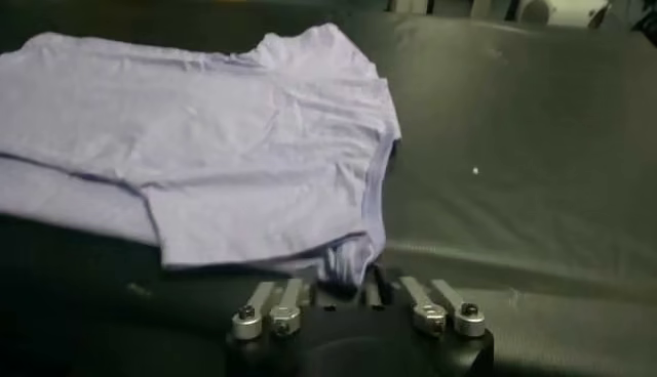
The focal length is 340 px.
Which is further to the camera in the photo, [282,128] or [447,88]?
[447,88]

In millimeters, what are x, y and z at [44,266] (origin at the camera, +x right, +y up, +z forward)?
(-228, -58, 266)

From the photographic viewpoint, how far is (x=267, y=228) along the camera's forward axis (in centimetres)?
26.8

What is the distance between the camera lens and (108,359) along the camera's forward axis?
226mm

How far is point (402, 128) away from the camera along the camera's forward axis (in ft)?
1.267

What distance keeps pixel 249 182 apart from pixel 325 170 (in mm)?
71

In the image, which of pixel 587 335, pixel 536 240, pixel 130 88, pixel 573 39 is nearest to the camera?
pixel 587 335

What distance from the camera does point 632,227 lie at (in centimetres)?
29.2

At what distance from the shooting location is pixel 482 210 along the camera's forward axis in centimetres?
30.5

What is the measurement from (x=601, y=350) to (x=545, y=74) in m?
0.386

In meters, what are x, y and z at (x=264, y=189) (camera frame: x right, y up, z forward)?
(-0.059, 0.005, 0.303)

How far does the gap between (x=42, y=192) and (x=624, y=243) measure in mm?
514

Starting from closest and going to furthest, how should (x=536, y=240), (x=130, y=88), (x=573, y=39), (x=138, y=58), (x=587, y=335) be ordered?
(x=587, y=335) → (x=536, y=240) → (x=130, y=88) → (x=138, y=58) → (x=573, y=39)

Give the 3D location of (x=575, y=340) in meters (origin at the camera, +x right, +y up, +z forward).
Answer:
(0.166, -0.100, 0.227)

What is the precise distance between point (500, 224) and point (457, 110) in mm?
174

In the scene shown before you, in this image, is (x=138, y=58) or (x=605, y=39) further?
(x=605, y=39)

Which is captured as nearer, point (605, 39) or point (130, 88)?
point (130, 88)

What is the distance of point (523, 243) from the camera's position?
0.281 metres

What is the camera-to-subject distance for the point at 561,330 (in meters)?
0.232

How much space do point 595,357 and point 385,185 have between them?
0.650 ft

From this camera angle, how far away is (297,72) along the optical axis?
1.482ft

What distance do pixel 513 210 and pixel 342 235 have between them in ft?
0.533

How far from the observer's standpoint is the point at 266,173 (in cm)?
31.2
